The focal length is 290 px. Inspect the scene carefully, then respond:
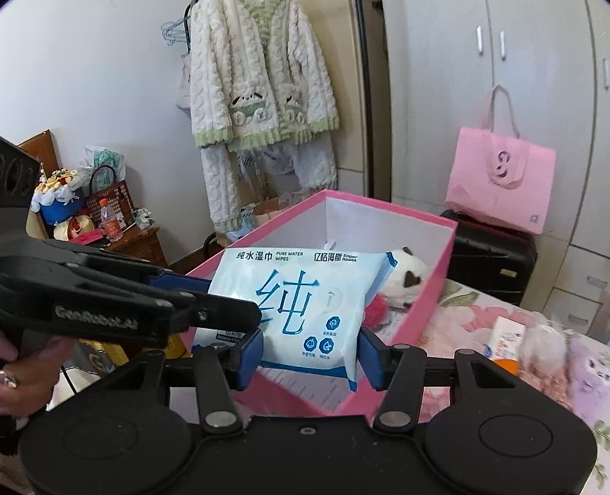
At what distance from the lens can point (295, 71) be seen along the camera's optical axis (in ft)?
3.160

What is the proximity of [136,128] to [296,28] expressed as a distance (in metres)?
0.856

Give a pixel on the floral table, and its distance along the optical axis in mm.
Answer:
(480, 315), 336 mm

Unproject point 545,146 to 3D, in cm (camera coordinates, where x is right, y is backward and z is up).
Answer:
(71.9, -63.0, 32.3)

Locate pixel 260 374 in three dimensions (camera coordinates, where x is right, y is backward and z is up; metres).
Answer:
(-0.030, -0.182, -0.083)

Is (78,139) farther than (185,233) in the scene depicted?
No

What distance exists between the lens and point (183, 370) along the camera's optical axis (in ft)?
0.282

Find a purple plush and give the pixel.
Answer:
(591, 371)

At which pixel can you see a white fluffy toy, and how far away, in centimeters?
(544, 339), 23.3 centimeters

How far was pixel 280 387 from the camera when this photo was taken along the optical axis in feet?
0.559

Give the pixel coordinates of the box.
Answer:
(421, 304)

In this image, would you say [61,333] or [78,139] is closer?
[61,333]

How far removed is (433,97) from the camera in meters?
0.795

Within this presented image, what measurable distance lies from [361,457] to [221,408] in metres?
0.034

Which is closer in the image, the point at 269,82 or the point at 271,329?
the point at 271,329

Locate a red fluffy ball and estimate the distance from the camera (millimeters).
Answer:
(376, 311), 313 millimeters

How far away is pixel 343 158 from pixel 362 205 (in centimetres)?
90.6

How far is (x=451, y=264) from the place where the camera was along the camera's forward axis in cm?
79.5

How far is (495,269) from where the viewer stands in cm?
70.5

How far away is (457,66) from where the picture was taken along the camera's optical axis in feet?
2.272

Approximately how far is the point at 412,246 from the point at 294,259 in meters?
0.257

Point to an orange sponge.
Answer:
(505,362)

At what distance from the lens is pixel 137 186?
1.273m
